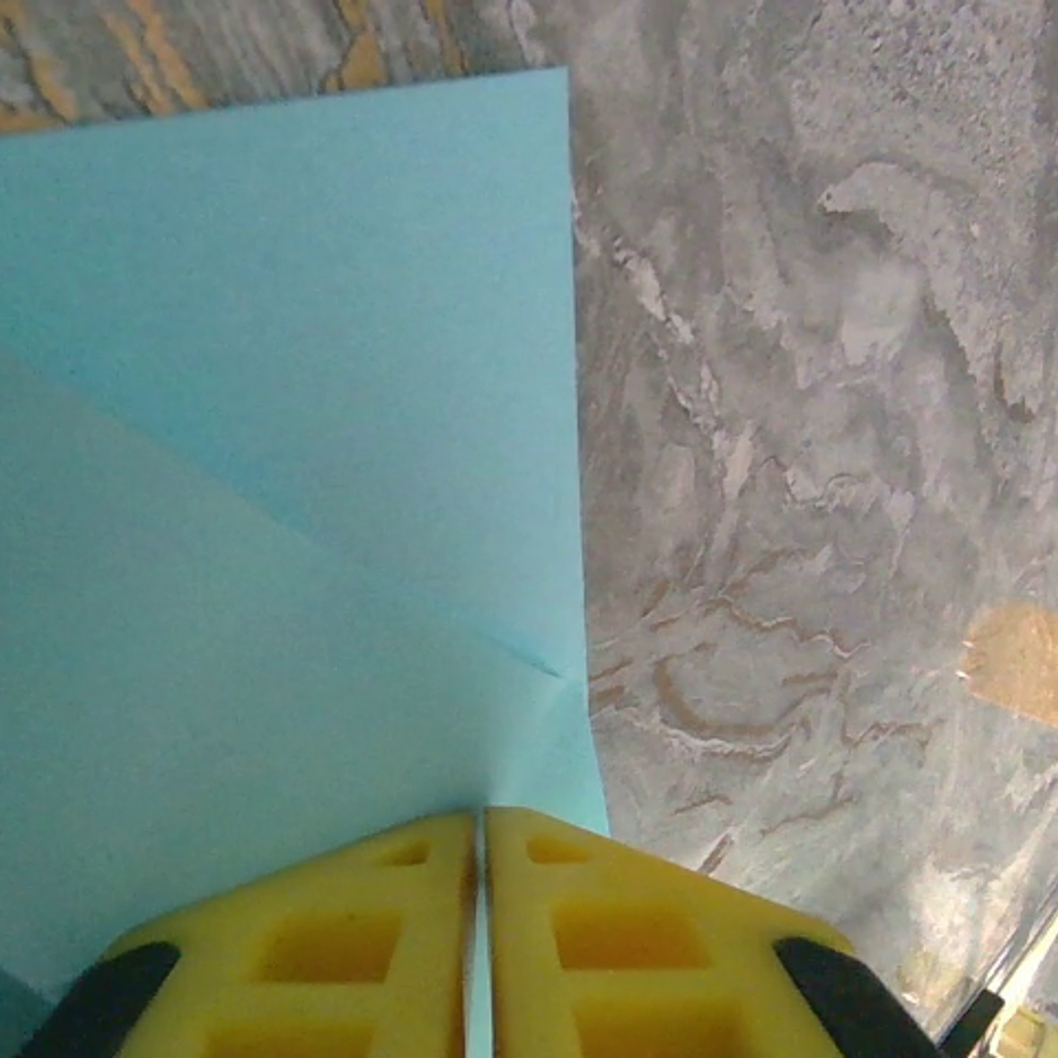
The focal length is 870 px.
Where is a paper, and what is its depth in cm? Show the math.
Location: (162, 527)
Edges: (136, 125), (178, 902)
Apparent size = √((178 - 136)² + (902 - 125)²) = 778 px
True size ≈ 5.6 cm
Distance = focal length × true size / apparent size = 870 × 5.6 / 778 = 6.3 cm
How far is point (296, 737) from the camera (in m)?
0.071
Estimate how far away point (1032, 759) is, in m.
0.316
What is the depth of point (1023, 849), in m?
0.367
